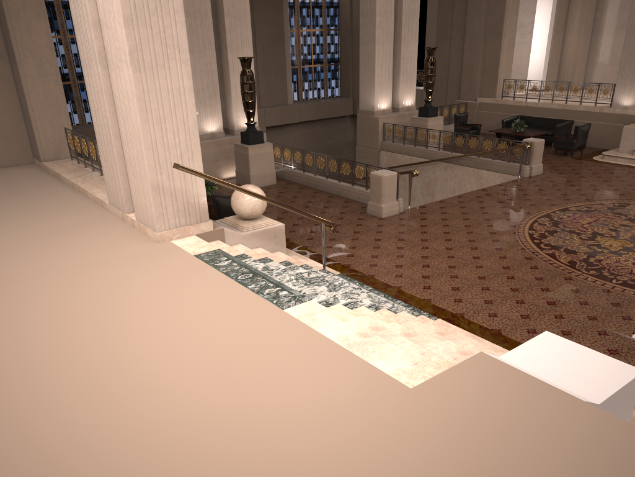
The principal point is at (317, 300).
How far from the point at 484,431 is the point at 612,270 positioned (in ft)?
18.8

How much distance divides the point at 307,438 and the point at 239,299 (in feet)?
6.89

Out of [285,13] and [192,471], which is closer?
[192,471]

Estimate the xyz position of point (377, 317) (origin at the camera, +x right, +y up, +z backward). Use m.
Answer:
(0.58, -0.15, -5.28)

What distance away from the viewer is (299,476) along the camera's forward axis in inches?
119

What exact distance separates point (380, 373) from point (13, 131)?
10261 mm

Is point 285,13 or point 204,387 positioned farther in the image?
point 285,13

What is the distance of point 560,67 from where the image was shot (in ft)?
69.2

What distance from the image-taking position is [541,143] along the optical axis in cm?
1285

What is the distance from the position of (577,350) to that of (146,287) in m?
3.97

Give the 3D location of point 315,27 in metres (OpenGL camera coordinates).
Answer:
(-0.06, 11.25, -22.43)

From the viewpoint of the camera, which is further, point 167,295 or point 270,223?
point 270,223

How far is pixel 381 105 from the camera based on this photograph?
53.8 ft

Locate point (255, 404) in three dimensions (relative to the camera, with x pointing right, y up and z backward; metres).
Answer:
(-0.42, -0.68, -3.64)

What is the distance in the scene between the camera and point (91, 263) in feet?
19.8

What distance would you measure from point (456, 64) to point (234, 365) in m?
18.4

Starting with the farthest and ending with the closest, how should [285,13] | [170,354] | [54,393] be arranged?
[285,13] → [170,354] → [54,393]

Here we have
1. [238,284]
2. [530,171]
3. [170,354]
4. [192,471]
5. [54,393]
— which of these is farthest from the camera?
[530,171]

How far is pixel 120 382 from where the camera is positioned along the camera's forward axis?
3908 mm

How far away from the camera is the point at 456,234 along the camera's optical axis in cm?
947

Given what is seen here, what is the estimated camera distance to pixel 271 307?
493 cm

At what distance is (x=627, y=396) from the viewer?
409 centimetres

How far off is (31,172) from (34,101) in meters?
1.31
